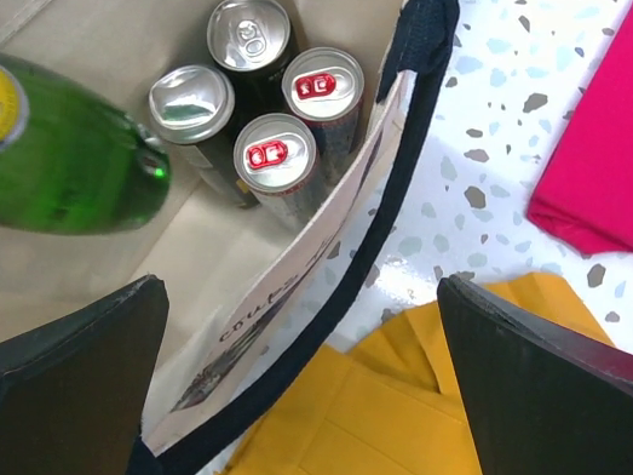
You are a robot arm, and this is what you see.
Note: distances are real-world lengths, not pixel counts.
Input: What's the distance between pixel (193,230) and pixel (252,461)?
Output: Approximately 19.8 centimeters.
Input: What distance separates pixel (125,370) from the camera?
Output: The camera is 11.6 centimeters from pixel (125,370).
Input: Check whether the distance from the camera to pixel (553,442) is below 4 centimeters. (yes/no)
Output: no
